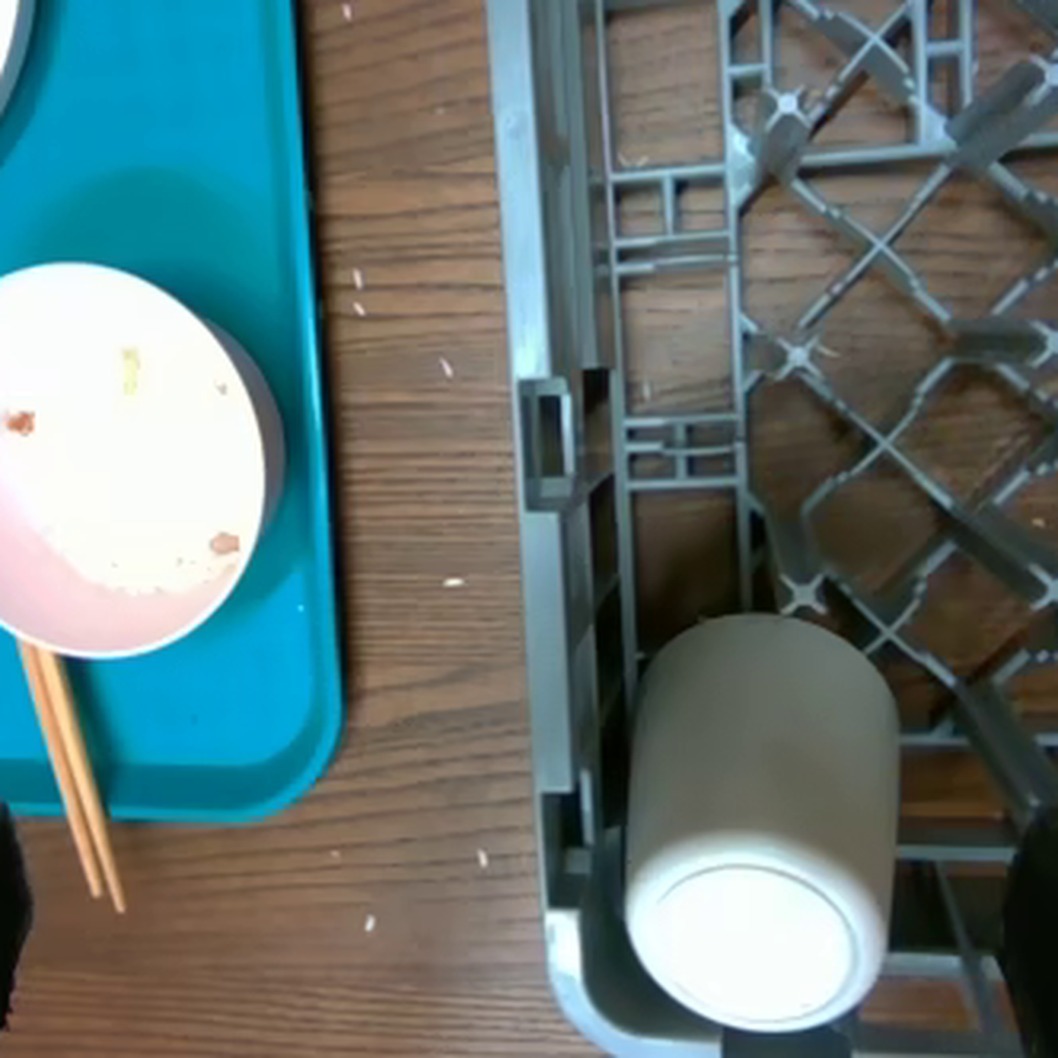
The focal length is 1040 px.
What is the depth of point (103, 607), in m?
0.344
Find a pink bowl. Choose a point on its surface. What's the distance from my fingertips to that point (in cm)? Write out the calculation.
Where the fingertips would meet: pixel (509, 860), depth ≈ 9.5 cm
Pink bowl: pixel (49, 313), depth ≈ 32.4 cm
Ahead = object depth - fingertip depth = 32.4 - 9.5 = 22.9 cm
Right of the fingertips ≈ -14.5 cm
Down from the fingertips ≈ -8.7 cm
Straight-line distance = sqrt(ahead^2 + right^2 + down^2) = sqrt(22.9^2 + (-14.5)^2 + (-8.7)^2) = 28.5 cm
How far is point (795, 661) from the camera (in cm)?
27.0
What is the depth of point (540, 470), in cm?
23.4
